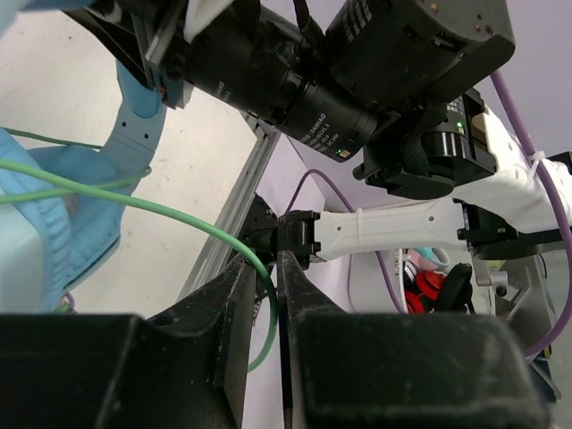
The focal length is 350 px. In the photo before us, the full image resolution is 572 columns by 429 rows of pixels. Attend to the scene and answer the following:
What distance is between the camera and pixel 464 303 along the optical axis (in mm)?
887

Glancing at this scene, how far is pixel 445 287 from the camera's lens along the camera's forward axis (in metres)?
0.86

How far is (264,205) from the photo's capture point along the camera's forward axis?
65.8cm

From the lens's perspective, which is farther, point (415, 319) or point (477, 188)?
point (477, 188)

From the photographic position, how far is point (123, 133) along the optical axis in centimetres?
26.6

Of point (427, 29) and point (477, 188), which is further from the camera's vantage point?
point (477, 188)

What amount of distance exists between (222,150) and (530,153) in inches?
17.33

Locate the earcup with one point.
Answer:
(45, 214)

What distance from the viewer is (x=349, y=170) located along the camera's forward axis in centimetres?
81.1

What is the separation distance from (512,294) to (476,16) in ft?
2.78

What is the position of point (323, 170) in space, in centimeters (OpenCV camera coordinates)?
(10.3, -11.3, 83.1)

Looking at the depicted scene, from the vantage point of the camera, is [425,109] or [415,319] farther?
[425,109]

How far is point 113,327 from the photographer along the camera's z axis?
0.114ft

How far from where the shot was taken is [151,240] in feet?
1.48

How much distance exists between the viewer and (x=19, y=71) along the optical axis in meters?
0.35

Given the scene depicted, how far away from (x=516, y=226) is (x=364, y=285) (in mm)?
588

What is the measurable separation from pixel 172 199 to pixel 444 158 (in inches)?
14.64

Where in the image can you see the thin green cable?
[161,209]

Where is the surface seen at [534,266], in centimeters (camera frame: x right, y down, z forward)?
(58.4, 11.2, 79.3)
